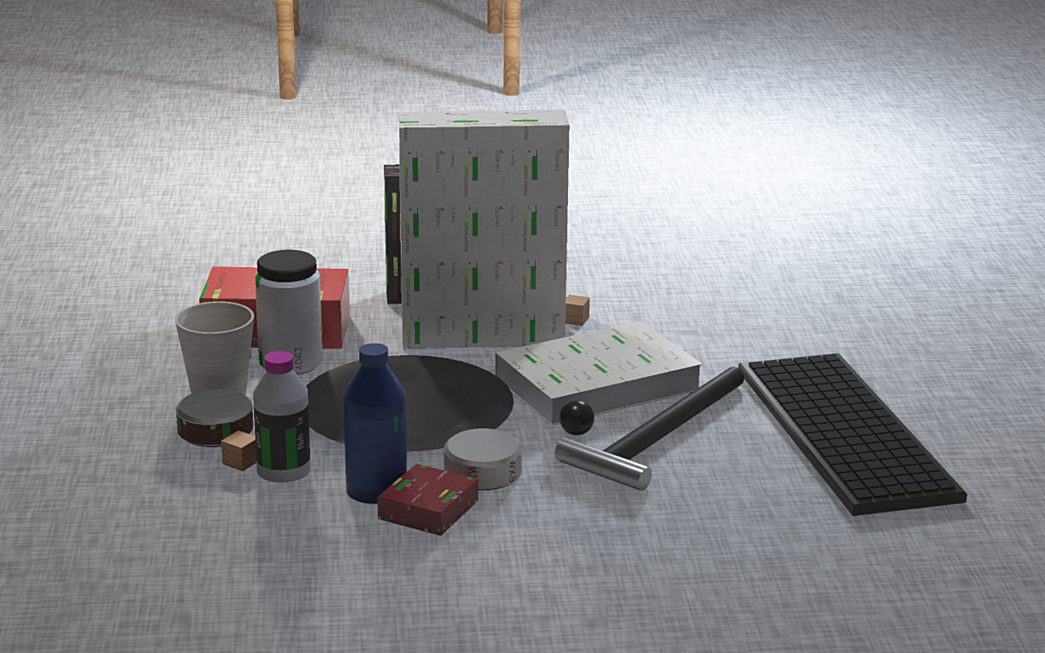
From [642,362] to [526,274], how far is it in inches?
7.47

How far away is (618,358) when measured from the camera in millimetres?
2337

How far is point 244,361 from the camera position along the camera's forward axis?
2281 millimetres

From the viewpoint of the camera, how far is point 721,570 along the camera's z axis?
1971 mm

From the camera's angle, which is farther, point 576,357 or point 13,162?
point 13,162

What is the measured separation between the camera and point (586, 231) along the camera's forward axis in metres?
2.802

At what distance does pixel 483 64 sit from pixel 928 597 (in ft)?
5.995

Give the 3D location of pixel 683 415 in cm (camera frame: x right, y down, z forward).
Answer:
(18.3, 10.1, 224.1)

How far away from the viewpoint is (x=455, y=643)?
184.7cm

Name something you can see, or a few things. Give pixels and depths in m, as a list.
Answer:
- keyboard (851, 435): 2.203 m
- box (428, 499): 2.040 m

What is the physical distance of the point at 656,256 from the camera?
2719mm

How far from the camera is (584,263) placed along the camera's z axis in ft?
8.841

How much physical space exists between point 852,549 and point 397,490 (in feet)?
1.547

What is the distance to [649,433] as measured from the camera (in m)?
2.192

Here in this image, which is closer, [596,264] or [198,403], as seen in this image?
[198,403]

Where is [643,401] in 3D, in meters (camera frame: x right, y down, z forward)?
(0.142, 0.087, 2.307)

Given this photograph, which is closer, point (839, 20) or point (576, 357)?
point (576, 357)

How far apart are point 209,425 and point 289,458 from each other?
0.397 ft
